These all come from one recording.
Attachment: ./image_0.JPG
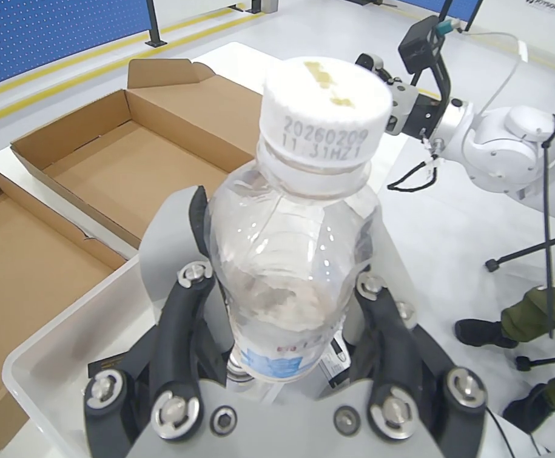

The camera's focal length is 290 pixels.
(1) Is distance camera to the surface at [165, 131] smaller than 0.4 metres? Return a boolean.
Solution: False
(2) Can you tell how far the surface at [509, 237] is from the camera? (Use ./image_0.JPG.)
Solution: 1.50 metres.
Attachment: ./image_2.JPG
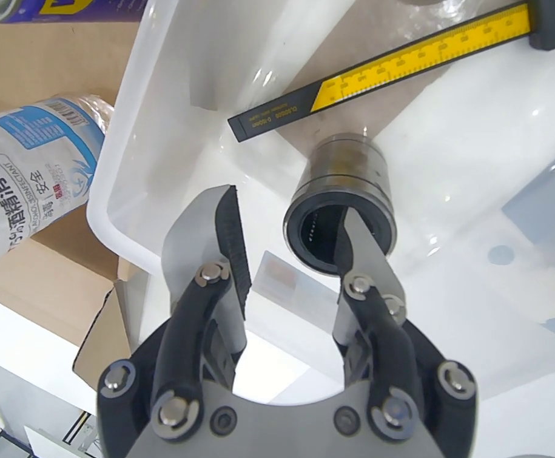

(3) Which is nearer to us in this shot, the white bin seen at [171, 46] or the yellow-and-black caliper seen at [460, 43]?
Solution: The white bin.
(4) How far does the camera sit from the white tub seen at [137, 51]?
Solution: 0.08 metres.
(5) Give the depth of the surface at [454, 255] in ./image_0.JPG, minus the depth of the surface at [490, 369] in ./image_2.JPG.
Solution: 1.13 metres.
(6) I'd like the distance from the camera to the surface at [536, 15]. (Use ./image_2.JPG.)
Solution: 0.11 metres.
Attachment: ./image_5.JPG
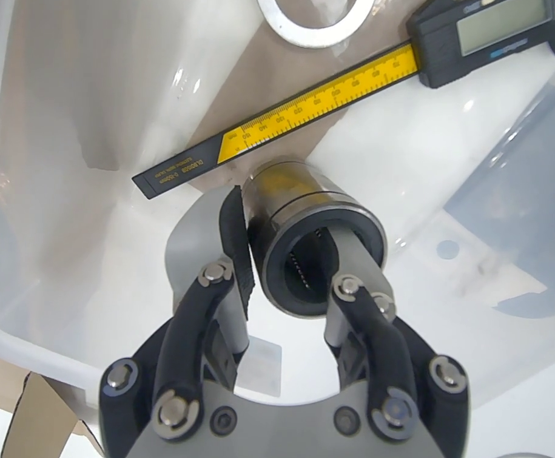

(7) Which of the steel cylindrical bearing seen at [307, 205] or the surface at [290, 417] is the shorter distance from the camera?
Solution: The surface at [290, 417].
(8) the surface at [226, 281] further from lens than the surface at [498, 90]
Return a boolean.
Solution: False
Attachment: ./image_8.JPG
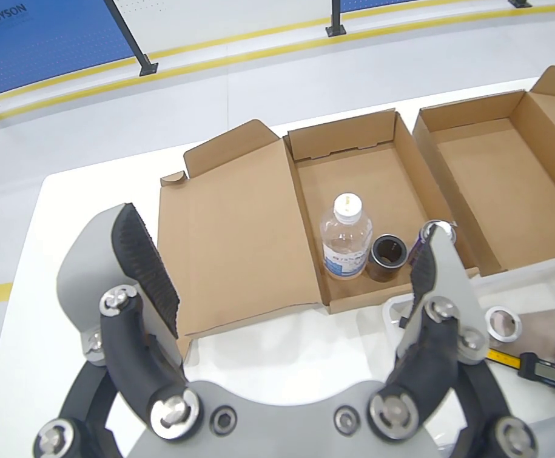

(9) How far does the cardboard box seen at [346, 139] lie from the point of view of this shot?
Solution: 0.54 metres.
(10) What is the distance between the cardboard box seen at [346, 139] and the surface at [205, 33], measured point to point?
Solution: 2.13 metres.
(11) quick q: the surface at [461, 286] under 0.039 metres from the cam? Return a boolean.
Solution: False
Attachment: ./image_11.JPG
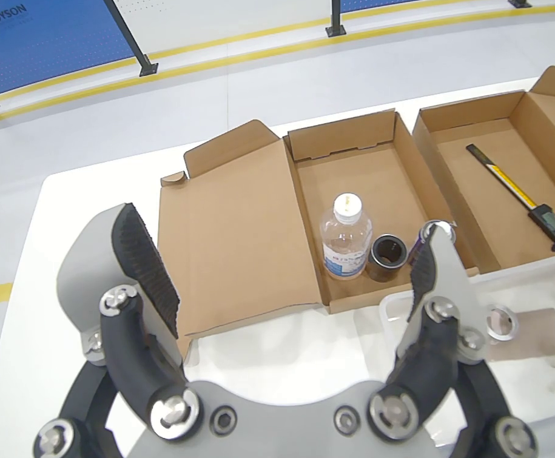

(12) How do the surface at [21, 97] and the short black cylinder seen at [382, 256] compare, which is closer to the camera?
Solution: The short black cylinder seen at [382, 256].
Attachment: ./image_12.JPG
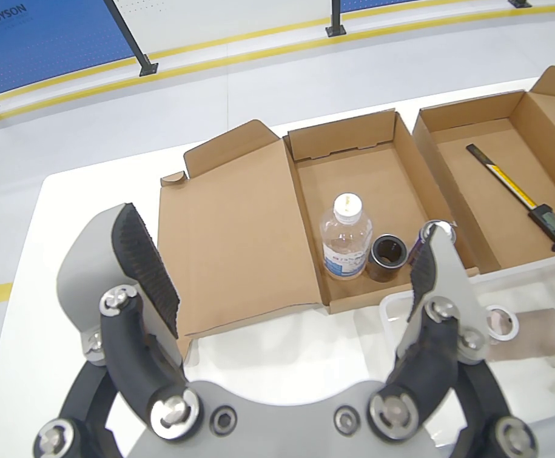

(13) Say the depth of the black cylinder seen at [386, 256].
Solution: 0.42 metres.
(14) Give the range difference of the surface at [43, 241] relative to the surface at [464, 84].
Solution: -1.10 metres.
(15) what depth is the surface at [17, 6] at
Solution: 1.78 metres.
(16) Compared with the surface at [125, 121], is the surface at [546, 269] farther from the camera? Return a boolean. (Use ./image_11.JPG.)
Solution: False
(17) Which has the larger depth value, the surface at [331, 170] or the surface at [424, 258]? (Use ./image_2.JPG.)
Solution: The surface at [424, 258].
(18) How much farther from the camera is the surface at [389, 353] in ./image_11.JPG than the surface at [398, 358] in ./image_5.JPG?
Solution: 0.33 metres.
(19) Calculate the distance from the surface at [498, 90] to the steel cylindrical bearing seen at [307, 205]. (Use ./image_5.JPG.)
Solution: 0.12 metres.
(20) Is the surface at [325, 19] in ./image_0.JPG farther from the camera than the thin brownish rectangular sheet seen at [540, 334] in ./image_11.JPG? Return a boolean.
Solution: True
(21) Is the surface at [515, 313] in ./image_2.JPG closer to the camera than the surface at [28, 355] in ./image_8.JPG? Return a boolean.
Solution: True
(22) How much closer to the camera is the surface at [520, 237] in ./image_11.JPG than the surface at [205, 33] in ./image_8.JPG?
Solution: 1.66 metres.
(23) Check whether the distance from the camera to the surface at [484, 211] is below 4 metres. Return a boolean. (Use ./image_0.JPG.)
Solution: True
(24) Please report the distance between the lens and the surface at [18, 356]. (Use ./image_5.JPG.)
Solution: 0.12 metres.
